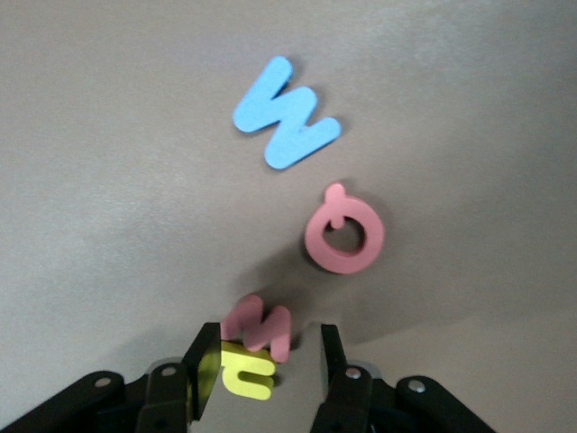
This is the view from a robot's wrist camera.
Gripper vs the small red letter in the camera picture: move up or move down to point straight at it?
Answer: Up.
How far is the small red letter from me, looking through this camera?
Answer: 16 cm.
